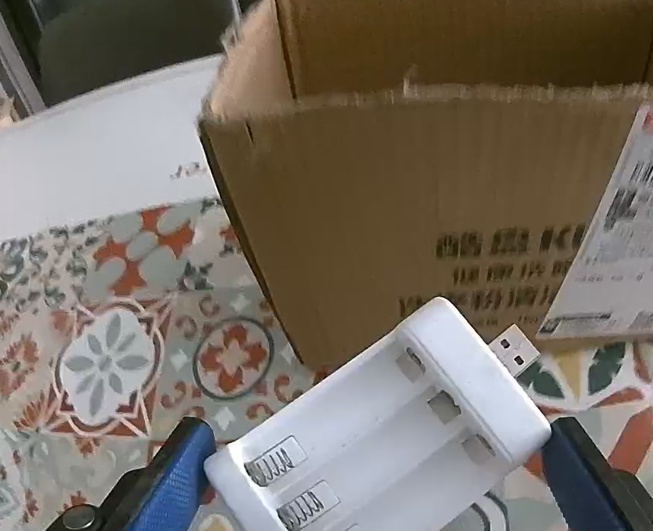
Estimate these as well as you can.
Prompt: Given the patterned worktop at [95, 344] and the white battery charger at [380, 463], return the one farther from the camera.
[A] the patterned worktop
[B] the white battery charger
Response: A

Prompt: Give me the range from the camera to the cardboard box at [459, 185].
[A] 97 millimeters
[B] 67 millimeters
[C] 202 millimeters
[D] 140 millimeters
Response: D

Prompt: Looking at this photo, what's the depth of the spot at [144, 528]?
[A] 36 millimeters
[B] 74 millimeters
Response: B

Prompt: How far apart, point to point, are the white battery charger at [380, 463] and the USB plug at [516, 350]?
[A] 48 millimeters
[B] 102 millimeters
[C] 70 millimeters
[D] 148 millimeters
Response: A

